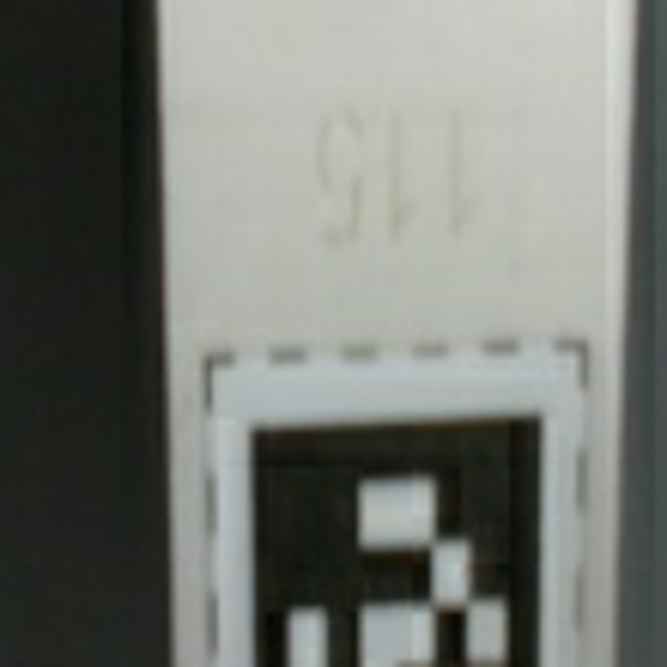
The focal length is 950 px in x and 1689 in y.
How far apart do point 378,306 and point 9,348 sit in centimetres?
9.4

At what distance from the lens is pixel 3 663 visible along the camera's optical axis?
15.2cm

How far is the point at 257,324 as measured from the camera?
0.069m

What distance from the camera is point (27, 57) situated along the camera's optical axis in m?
0.143

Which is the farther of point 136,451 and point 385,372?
point 136,451

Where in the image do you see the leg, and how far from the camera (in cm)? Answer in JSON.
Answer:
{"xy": [397, 239], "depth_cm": 6.9}

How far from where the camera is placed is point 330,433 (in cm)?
7.0

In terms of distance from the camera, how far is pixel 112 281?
0.147 meters

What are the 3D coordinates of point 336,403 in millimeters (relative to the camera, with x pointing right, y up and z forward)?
(0, -3, 70)

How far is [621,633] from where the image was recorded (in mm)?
158

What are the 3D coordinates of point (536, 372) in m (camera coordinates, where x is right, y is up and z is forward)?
(0.015, -0.002, 0.071)

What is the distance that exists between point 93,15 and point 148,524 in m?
0.045

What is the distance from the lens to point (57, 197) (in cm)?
14.6

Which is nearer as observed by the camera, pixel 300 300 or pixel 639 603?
pixel 300 300

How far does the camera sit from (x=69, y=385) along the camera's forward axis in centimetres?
14.8

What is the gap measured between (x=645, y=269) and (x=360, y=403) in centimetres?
9.5

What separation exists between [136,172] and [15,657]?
1.89 inches
